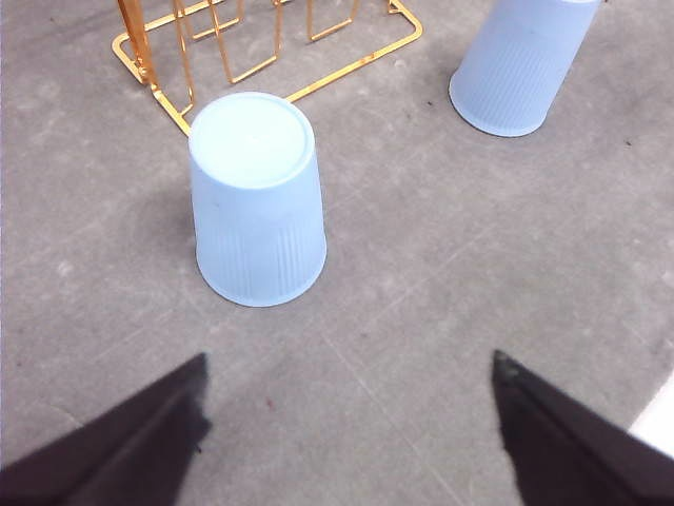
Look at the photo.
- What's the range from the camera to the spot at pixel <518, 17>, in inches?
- Estimated at 12.6 inches.
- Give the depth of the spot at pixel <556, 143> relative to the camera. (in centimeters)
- Its depth is about 39.1 centimeters.
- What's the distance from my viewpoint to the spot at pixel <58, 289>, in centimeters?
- Somewhere near 29.1 centimeters.
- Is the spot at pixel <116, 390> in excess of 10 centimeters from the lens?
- Yes
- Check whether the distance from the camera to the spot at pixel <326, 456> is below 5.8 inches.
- No
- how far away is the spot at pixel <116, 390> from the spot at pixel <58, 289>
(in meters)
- Straight line: 0.075 meters.
